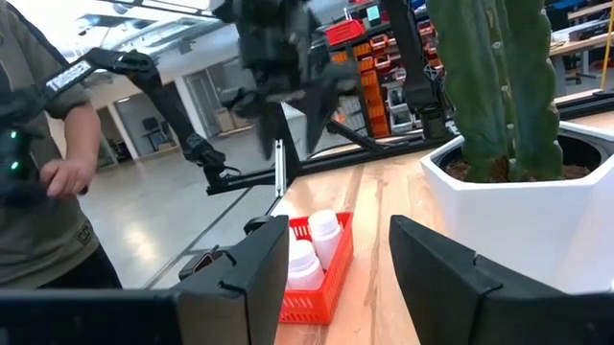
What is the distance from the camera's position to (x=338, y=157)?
0.808m

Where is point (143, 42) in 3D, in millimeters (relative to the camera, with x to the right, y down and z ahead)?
(-2395, -1921, 4514)

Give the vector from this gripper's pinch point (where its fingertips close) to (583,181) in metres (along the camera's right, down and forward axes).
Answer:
(0.158, -0.014, 0.078)

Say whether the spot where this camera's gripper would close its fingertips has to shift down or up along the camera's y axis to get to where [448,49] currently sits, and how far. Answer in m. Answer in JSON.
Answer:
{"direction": "up", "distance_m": 0.110}

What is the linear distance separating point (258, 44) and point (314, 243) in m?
0.233

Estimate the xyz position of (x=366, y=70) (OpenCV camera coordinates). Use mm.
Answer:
(467, -806, 2419)

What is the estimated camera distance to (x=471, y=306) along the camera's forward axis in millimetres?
61

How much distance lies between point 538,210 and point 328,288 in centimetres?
20.4

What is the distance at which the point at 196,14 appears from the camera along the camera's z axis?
14.600ft

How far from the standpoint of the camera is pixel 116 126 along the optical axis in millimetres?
4781

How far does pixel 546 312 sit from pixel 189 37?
5245 mm

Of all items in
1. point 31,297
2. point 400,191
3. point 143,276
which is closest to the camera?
point 31,297

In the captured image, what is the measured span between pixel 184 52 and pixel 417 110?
471.3 cm

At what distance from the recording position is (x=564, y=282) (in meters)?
0.222

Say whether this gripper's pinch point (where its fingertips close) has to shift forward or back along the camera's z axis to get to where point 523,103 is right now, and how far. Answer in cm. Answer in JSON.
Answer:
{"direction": "forward", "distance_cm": 9.7}

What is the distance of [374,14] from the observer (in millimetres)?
2415

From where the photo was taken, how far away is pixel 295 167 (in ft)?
2.665

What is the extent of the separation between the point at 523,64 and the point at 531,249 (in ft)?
0.417

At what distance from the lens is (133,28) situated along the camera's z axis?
4.424 m

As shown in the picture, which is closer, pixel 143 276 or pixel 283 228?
pixel 283 228

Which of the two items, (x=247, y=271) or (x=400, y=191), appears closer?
(x=247, y=271)

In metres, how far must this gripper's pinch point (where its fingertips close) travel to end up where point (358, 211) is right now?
0.441

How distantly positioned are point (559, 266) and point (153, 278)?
8.209 ft

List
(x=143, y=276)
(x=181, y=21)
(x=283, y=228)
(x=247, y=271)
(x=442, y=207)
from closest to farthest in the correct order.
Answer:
(x=247, y=271), (x=283, y=228), (x=442, y=207), (x=143, y=276), (x=181, y=21)

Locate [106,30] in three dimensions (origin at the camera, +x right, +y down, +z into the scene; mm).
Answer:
(-2795, -2007, 4297)

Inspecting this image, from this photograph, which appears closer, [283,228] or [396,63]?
[283,228]

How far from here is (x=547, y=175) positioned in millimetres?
221
